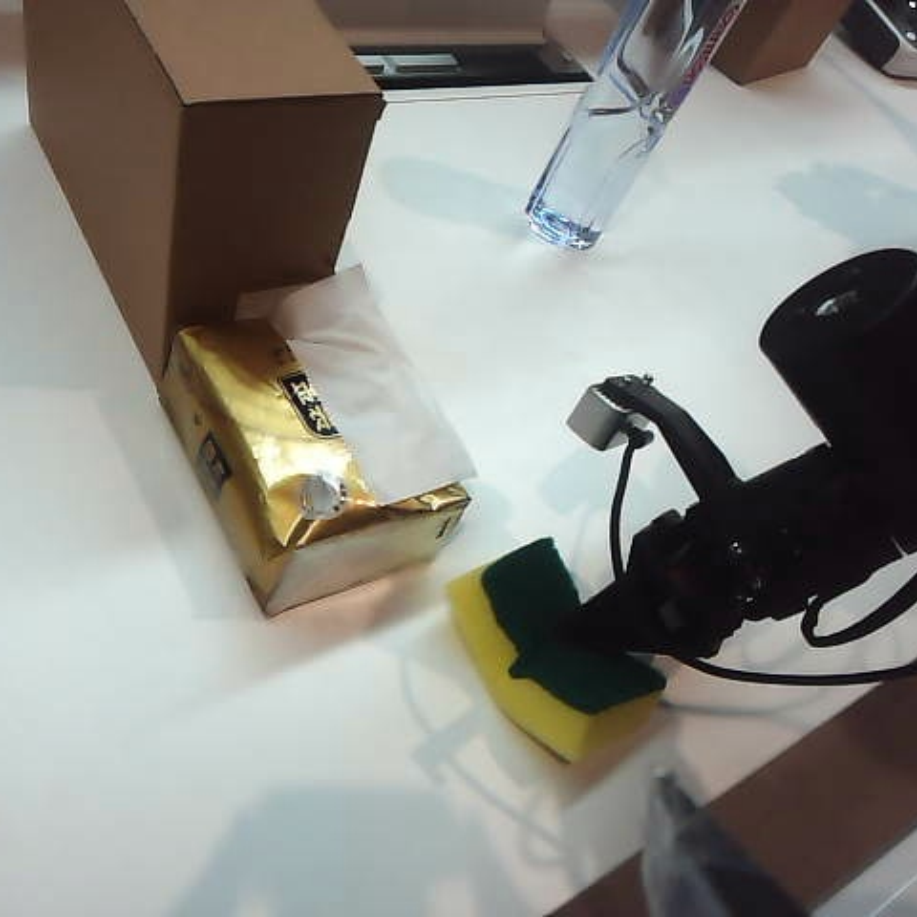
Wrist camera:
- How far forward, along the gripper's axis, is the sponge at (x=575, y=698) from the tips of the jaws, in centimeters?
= 22.5
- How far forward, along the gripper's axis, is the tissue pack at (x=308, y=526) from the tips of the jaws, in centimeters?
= 24.6
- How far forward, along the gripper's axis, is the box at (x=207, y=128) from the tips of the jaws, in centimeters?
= 29.8
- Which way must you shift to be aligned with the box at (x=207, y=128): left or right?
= left
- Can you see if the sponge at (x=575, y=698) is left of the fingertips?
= no
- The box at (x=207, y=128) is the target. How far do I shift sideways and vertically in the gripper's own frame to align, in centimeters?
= left by 6.6 and up by 2.8
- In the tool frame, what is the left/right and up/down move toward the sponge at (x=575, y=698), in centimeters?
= right by 9.0 and down by 20.2
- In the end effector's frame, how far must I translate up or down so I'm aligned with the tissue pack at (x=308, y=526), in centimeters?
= down by 12.5
